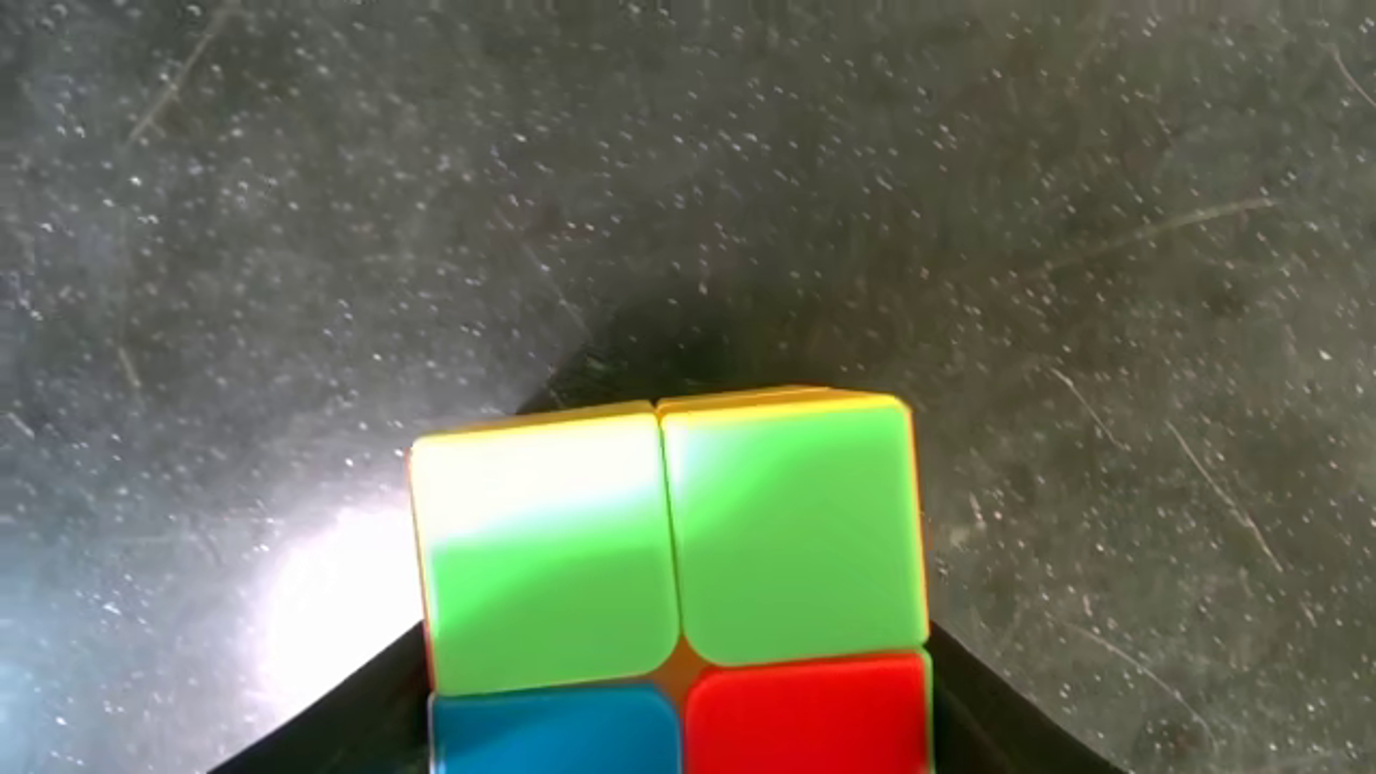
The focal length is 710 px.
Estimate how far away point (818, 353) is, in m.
0.123
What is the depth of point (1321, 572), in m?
0.129
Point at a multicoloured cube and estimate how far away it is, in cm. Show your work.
Pixel: (671, 545)
Endpoints: (427, 611), (922, 575)
Apparent span = sqrt((922 - 427)**2 + (611 - 575)**2) = 496 px
Real span ~ 5.2 cm
Distance from the camera = focal length * real span / apparent span = 710 * 5.2 / 496 = 7.4 cm
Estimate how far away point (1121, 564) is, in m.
0.127
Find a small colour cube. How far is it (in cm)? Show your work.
Pixel: (570, 729)
Endpoints: (431, 729), (678, 729)
Apparent span = 678 - 431 = 247 px
Real span ~ 2.5 cm
Distance from the camera = focal length * real span / apparent span = 710 * 2.5 / 247 = 7.2 cm
